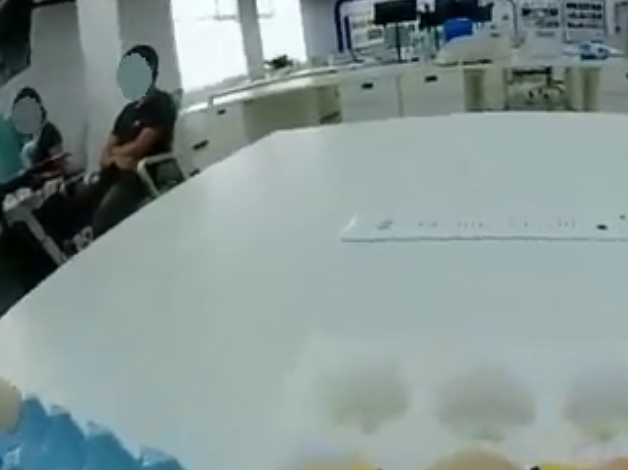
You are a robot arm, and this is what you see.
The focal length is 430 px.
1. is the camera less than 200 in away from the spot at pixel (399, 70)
Yes.
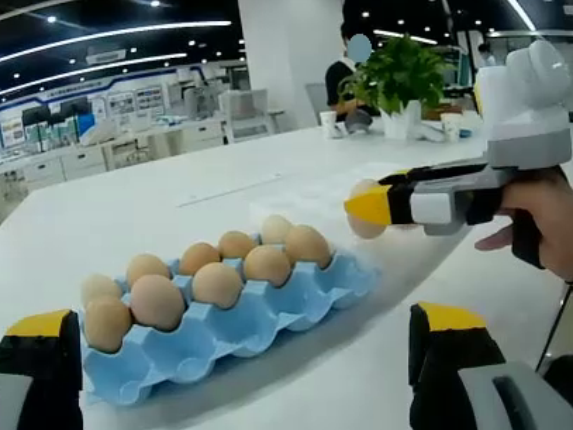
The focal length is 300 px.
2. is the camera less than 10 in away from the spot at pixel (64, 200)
No.
